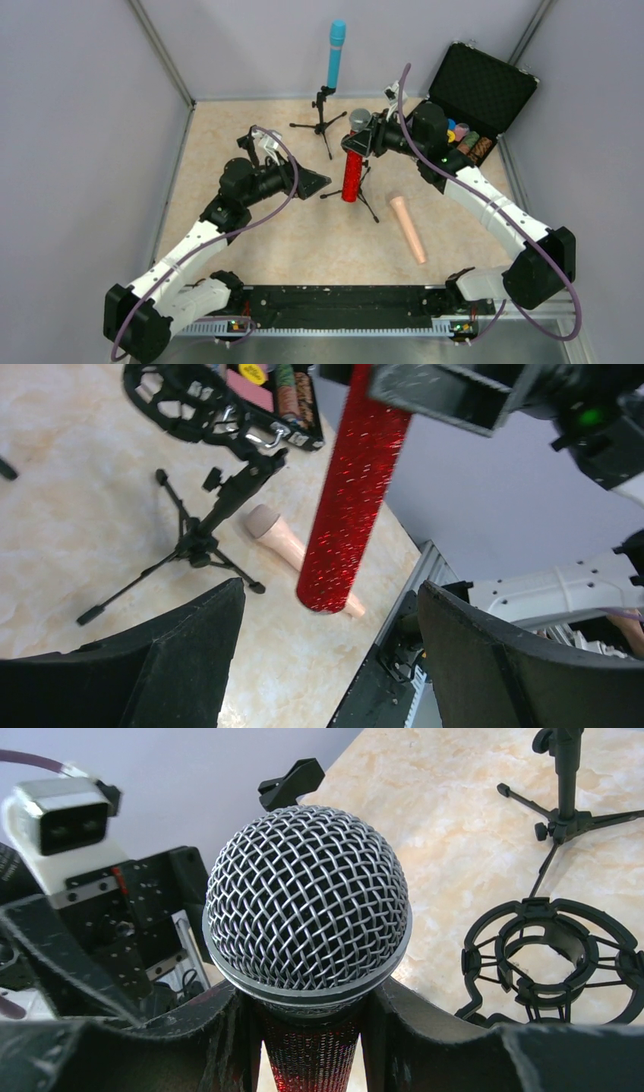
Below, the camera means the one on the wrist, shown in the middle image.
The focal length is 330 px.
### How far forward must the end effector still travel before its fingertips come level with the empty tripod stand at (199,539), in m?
0.136

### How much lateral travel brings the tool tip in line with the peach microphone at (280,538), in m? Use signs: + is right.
-0.065

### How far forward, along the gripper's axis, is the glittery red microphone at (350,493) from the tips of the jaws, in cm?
6.3

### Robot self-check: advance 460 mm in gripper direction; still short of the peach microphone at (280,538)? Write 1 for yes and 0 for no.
0

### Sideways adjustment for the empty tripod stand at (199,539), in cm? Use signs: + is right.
-12.9

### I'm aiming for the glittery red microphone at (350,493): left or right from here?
right

